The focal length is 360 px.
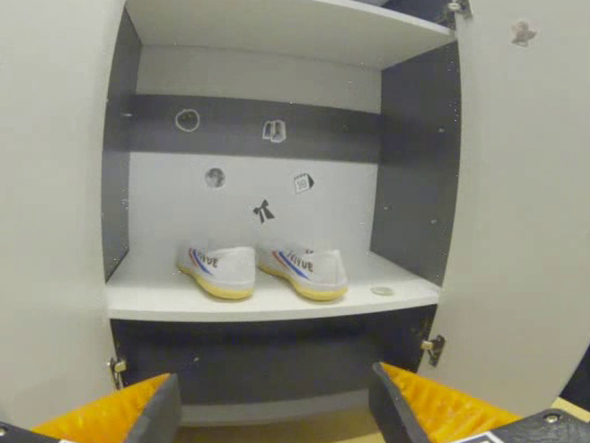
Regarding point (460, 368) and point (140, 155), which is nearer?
point (460, 368)

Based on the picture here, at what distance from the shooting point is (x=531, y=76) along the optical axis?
0.315 meters

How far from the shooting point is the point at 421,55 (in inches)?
21.46

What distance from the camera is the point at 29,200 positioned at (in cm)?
17.5

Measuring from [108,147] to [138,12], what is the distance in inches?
9.55

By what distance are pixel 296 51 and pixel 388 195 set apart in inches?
14.73

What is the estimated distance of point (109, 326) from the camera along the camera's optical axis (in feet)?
1.239

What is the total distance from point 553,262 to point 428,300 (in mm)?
235

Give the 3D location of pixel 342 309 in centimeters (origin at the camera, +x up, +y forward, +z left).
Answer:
(-14.1, 48.1, -6.9)

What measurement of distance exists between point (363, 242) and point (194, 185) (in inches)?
15.62

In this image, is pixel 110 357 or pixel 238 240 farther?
pixel 238 240

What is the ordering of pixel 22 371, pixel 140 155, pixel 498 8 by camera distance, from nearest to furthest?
pixel 22 371 → pixel 498 8 → pixel 140 155

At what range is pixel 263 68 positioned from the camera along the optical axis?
0.631 meters

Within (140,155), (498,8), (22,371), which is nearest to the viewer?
(22,371)

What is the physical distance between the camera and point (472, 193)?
453 mm

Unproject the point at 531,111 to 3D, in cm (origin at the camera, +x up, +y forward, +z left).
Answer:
(13.9, 32.9, -28.5)

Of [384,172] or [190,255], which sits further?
[384,172]

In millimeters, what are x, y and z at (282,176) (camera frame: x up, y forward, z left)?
(101, 697, 25)

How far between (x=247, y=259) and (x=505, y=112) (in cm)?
40.8

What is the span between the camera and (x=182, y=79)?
1.956 feet

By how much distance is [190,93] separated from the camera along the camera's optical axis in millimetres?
607

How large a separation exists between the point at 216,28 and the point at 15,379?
0.592 meters

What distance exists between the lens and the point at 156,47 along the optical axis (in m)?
0.563
